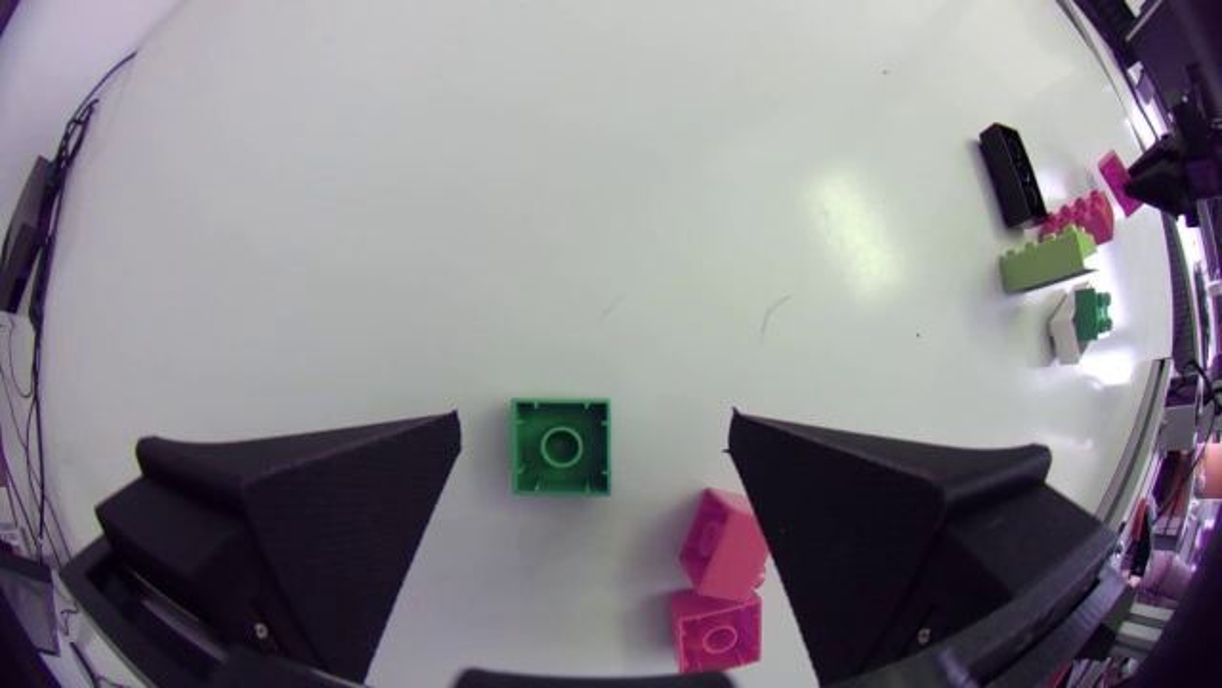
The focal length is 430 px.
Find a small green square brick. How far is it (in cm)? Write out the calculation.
Position in the image: (558, 427)
Opposite edges: (512, 446), (608, 446)
Span in pixels = 608 - 512 = 96 px
Actual span ≈ 3.1 cm
Depth = focal length · actual span / span in pixels = 430 · 3.1 / 96 = 13.9 cm
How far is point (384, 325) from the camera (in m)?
0.16
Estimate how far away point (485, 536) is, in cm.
14.7
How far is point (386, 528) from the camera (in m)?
0.07
